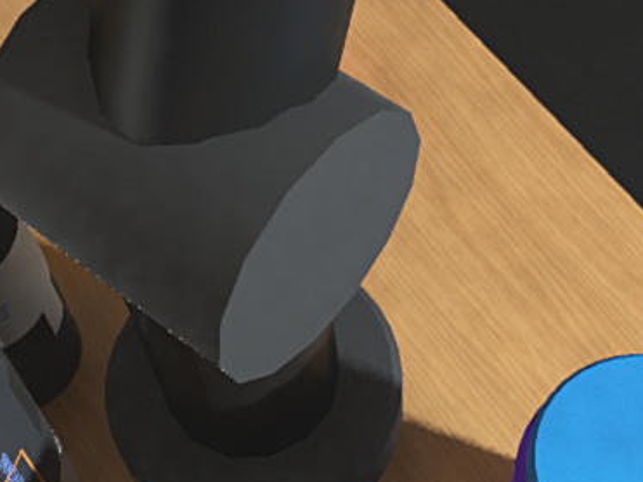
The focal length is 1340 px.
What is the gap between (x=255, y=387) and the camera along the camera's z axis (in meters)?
0.49

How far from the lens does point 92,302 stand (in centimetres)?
62.6

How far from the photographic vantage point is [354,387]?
55.9 cm

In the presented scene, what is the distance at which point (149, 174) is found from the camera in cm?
37.4

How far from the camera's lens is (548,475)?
41.7 cm

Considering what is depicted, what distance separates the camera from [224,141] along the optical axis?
36.9cm

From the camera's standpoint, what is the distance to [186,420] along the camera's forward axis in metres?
0.53

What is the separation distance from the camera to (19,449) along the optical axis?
487 millimetres

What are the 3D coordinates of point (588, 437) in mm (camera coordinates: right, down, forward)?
(83, 61, 422)

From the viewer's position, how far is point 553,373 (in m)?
0.59
